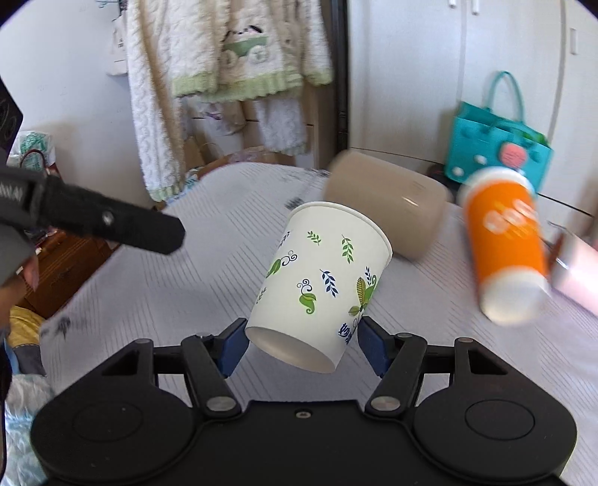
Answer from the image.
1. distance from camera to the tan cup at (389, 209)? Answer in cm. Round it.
Somewhere near 22 cm.
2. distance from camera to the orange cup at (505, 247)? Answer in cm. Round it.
Somewhere near 18 cm.
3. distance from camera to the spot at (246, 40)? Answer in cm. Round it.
Somewhere near 49 cm.
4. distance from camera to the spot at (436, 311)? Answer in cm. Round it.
Somewhere near 21 cm.
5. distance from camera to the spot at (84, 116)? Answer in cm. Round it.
Somewhere near 83 cm.
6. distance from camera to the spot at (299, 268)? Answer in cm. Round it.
Somewhere near 13 cm.
